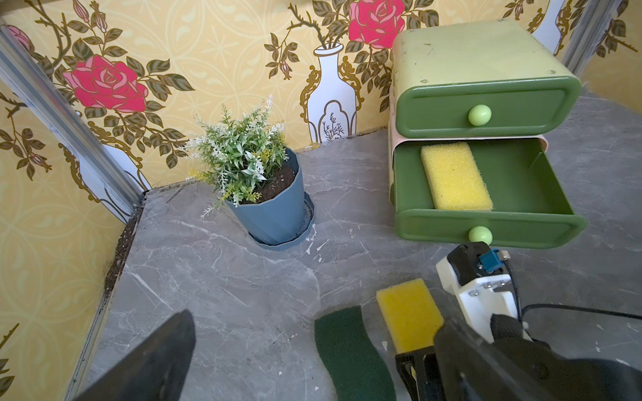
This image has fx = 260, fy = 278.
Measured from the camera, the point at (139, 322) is 15.9 inches away.
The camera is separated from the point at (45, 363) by 14.5 inches.
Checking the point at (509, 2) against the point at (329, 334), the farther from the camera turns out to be the point at (509, 2).
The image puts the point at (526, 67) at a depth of 11.3 inches.
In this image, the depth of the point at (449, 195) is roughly 12.1 inches.
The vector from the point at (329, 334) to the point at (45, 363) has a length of 16.5 inches.
